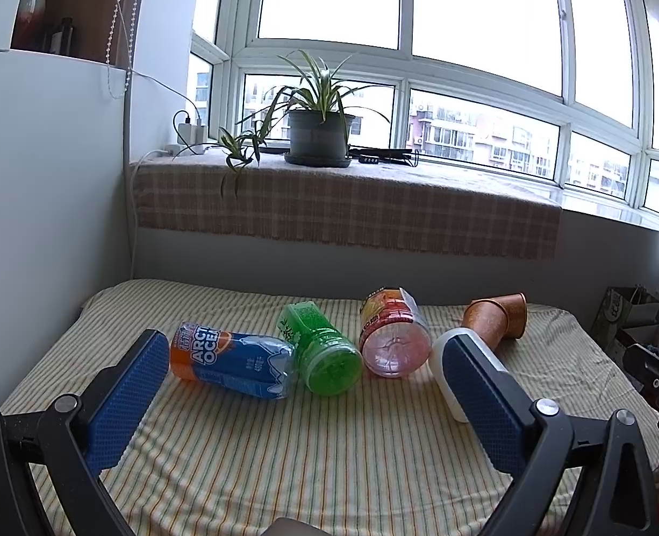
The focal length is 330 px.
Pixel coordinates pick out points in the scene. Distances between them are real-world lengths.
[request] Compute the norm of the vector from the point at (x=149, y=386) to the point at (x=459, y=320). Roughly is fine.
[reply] 50 cm
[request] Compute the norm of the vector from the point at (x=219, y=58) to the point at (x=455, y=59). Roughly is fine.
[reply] 99 cm
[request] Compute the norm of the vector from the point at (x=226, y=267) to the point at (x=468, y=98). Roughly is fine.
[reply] 122 cm
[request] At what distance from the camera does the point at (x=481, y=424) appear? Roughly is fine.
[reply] 8 cm
